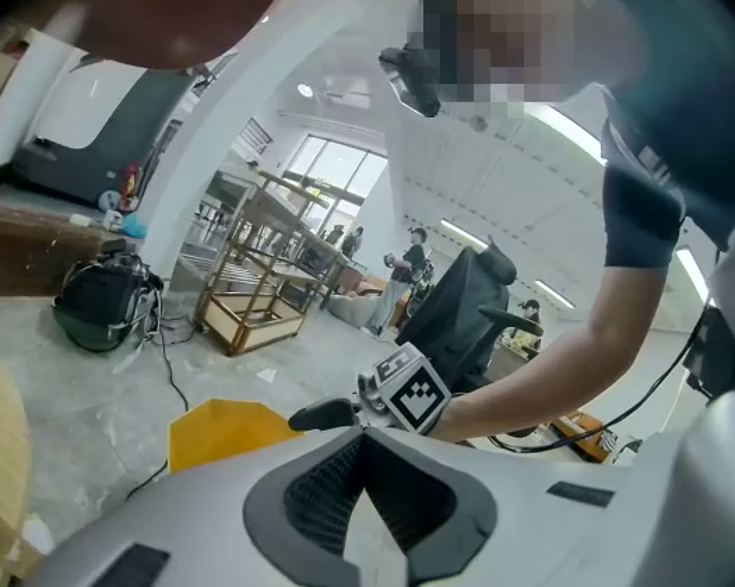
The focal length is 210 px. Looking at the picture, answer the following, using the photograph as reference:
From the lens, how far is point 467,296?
3.133 ft

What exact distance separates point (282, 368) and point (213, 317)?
0.424 m

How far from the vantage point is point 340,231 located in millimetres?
3962

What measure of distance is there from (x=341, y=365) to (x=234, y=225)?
3.493 feet

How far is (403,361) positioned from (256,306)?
137.5 centimetres

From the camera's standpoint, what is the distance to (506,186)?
2654 millimetres

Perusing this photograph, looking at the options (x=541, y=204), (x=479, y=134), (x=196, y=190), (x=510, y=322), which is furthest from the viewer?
(x=541, y=204)

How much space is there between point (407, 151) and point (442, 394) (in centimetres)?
386.7

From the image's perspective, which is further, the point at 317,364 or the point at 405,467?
the point at 317,364

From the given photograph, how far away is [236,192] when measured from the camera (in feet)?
3.242

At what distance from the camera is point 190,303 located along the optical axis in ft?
3.384

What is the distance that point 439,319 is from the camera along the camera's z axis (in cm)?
94.3

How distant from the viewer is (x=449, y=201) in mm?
3897

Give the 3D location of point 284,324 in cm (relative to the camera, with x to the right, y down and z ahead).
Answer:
(-49.2, 18.0, 119.0)

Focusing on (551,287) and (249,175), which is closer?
(249,175)

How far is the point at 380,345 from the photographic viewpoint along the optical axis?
2493mm

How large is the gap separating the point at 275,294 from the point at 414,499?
1.551 meters

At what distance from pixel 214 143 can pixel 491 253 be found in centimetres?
152.6

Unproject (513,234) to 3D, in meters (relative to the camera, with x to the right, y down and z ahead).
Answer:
(2.769, -1.191, 3.577)

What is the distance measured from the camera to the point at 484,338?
689 mm

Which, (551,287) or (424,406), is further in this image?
(551,287)

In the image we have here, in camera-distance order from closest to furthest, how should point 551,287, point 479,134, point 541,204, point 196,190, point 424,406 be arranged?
1. point 424,406
2. point 196,190
3. point 479,134
4. point 541,204
5. point 551,287

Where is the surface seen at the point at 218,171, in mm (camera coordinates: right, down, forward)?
(-757, -653, 899)
